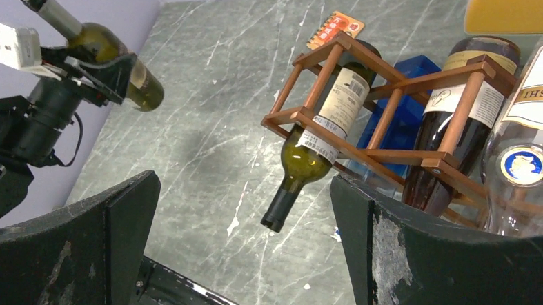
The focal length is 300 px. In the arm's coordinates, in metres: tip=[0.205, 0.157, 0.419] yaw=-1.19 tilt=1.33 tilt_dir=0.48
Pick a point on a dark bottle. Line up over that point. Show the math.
Dark bottle: pixel (428, 194)
Going straight down, the gripper lands at: (347, 252)
Offset right in the image ≈ 0.116 m
Offset up in the image ≈ 0.047 m
Image right, in the arm's axes = (cos(yaw), sin(yaw)) = (cos(-1.19), sin(-1.19)) = (0.372, -0.928)
Image up, in the arm's axes = (-sin(yaw), cos(yaw)) = (0.928, 0.372)
Move = offset right · image right + offset up · image up = 0.116 · (0.372, -0.928) + 0.047 · (0.928, 0.372) = (0.087, -0.090) m
Goal = tip + move = (0.205, 0.157) + (0.087, -0.090) = (0.292, 0.067) m
Length of the move = √(0.087² + (-0.090)²) = 0.125 m
Lined up already (within 0.02 m)? 0.125 ≥ 0.02, so no
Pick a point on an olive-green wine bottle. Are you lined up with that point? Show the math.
Olive-green wine bottle: pixel (308, 154)
Going straight down, the gripper lands at: (347, 252)
Offset right in the image ≈ -0.015 m
Offset up in the image ≈ 0.106 m
Image right, in the arm's axes = (cos(yaw), sin(yaw)) = (cos(-1.19), sin(-1.19)) = (0.372, -0.928)
Image up, in the arm's axes = (-sin(yaw), cos(yaw)) = (0.928, 0.372)
Move = offset right · image right + offset up · image up = -0.015 · (0.372, -0.928) + 0.106 · (0.928, 0.372) = (0.093, 0.053) m
Goal = tip + move = (0.205, 0.157) + (0.093, 0.053) = (0.298, 0.210) m
Length of the move = √(0.093² + 0.053²) = 0.107 m
Lined up (within 0.02 m)? 0.107 ≥ 0.02, so no
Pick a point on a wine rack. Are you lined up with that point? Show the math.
Wine rack: pixel (481, 71)
Going straight down, the gripper lands at: (347, 252)
Offset right in the image ≈ 0.178 m
Offset up in the image ≈ 0.145 m
Image right, in the arm's axes = (cos(yaw), sin(yaw)) = (cos(-1.19), sin(-1.19)) = (0.372, -0.928)
Image up, in the arm's axes = (-sin(yaw), cos(yaw)) = (0.928, 0.372)
Move = offset right · image right + offset up · image up = 0.178 · (0.372, -0.928) + 0.145 · (0.928, 0.372) = (0.201, -0.111) m
Goal = tip + move = (0.205, 0.157) + (0.201, -0.111) = (0.406, 0.046) m
Length of the move = √(0.201² + (-0.111)²) = 0.230 m
Lined up (within 0.02 m)? 0.230 ≥ 0.02, so no
